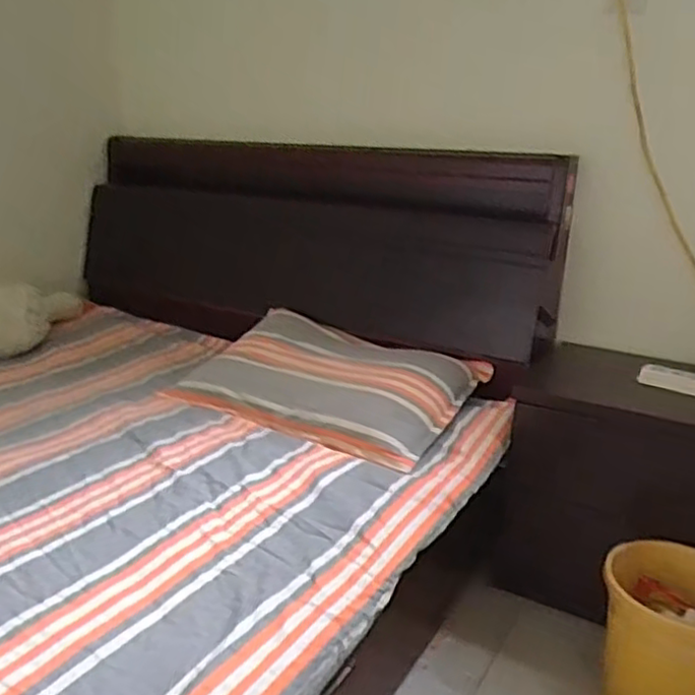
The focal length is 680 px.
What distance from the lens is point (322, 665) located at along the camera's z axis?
873mm

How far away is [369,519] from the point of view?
1125 millimetres

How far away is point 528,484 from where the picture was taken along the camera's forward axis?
1.519 m

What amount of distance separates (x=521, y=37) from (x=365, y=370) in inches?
35.70

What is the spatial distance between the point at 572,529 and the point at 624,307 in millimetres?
500

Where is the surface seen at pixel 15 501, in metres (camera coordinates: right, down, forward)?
(-0.541, 0.251, 1.117)

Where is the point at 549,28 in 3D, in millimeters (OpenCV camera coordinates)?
(483, -762, 1639)

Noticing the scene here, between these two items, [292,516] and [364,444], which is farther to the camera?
[364,444]

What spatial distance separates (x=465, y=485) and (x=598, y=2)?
1127 millimetres

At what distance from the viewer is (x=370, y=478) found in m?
1.254

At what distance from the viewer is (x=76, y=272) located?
220.4 cm

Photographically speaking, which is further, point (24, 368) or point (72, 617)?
point (24, 368)

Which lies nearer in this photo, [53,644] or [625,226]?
[53,644]

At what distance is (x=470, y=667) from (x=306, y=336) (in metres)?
0.869

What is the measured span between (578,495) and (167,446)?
2.850 feet

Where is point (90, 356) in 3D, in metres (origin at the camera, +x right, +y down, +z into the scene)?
(-0.749, 0.025, 1.999)

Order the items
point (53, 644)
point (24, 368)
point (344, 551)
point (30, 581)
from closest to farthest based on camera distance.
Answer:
1. point (53, 644)
2. point (30, 581)
3. point (344, 551)
4. point (24, 368)

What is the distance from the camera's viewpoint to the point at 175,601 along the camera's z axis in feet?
3.003

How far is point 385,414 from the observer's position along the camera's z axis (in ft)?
4.749

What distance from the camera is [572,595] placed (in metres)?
1.459

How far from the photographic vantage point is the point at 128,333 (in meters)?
2.123

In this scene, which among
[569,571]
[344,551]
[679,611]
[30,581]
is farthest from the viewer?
[569,571]

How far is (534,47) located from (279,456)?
45.79 inches
